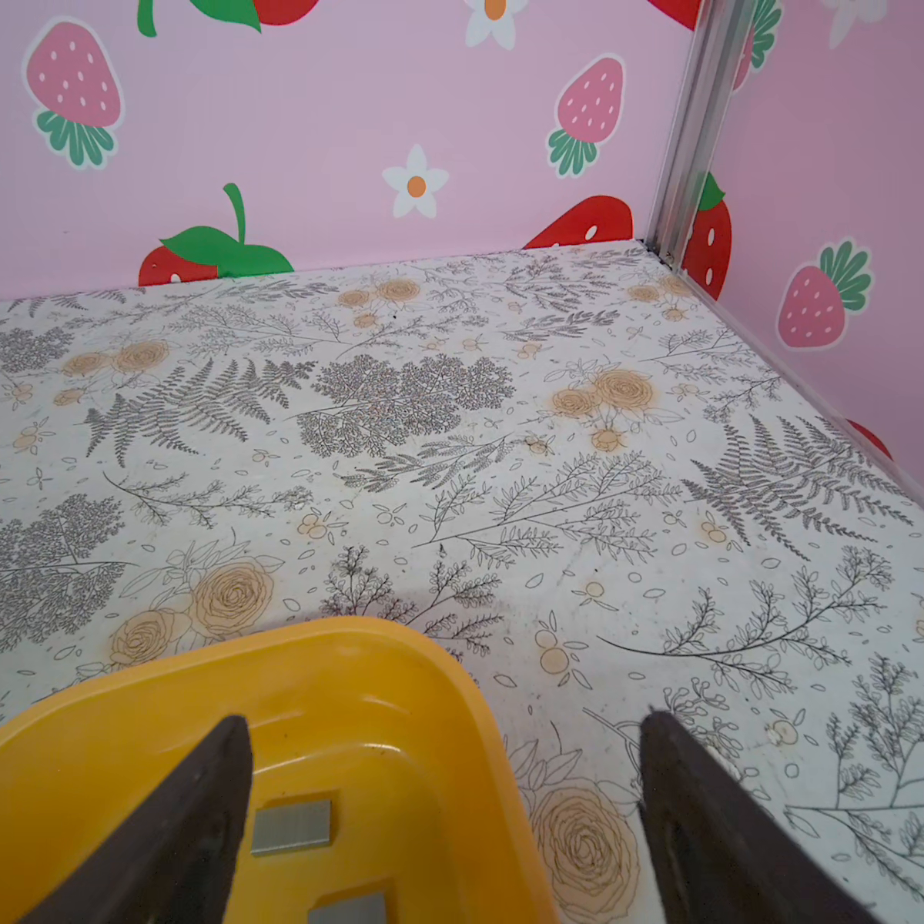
The tray at (117, 761) is on the left or the right of the end effector? Left.
remaining fingertip advance to the tray at (117, 761)? 5.0 cm.
by how far is the tray at (117, 761) above or below the gripper axis in the wrist cam image Down by 7.7 cm.
